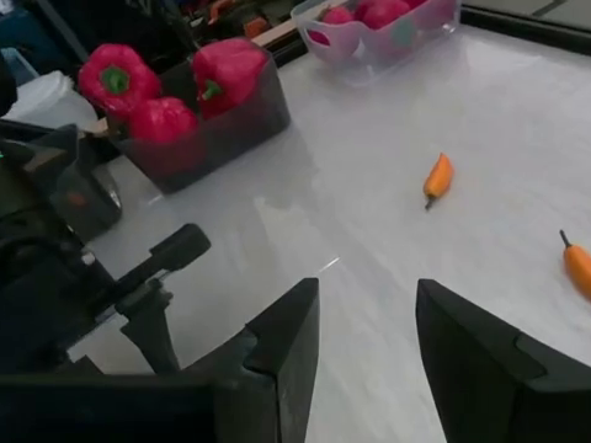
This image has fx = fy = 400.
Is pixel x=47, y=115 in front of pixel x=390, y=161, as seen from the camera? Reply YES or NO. NO
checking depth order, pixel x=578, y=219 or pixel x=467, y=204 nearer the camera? pixel x=578, y=219
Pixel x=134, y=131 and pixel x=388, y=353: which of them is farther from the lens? pixel x=134, y=131
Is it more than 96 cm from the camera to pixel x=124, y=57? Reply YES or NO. NO
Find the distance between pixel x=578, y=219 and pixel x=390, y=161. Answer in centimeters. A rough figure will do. 17
